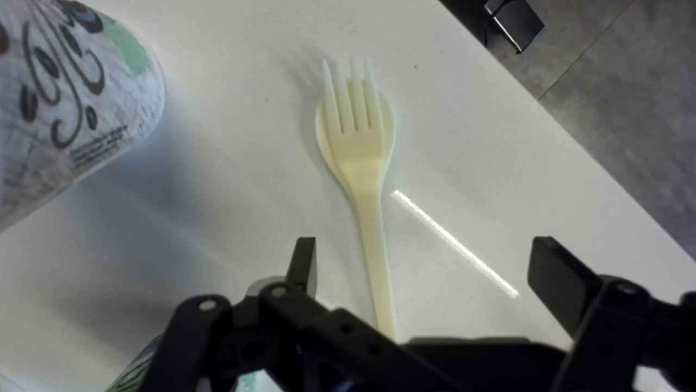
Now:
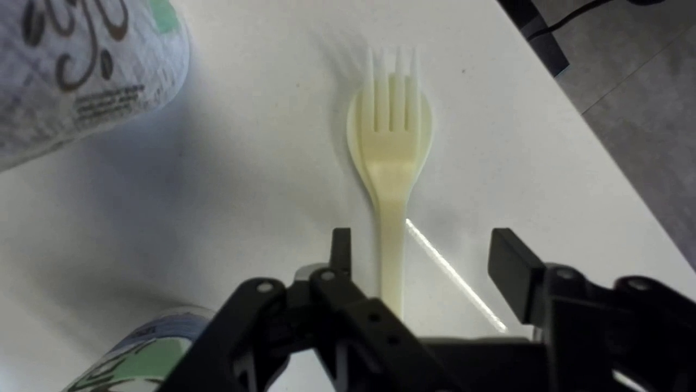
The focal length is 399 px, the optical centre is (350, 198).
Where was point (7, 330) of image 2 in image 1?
[38, 354]
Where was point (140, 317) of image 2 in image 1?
[156, 327]
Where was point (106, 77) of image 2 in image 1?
[93, 128]
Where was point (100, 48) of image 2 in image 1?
[84, 105]
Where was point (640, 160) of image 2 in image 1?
[627, 111]
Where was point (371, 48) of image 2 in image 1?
[328, 57]
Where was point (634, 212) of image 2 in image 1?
[589, 174]
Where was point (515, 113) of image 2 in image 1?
[467, 99]
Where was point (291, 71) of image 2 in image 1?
[258, 88]
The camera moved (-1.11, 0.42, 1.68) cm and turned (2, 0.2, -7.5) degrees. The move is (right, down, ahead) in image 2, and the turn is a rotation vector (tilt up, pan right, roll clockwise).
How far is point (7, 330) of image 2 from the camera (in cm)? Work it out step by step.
In image 1: (38, 354)
Lens distortion: small
Without the rotation = (38, 354) rotated by (-2, -0.2, 7.5) degrees = (13, 328)
Parallax in x = 13 − 7 = 6 px, too small to triangulate
Estimated depth ≈ 20.0 cm
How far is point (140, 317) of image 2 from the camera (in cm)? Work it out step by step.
In image 1: (156, 327)
Lens distortion: small
Without the rotation = (156, 327) rotated by (-2, -0.2, 7.5) degrees = (136, 316)
Parallax in x = 136 − 140 = -4 px, too small to triangulate
Estimated depth ≈ 19.9 cm
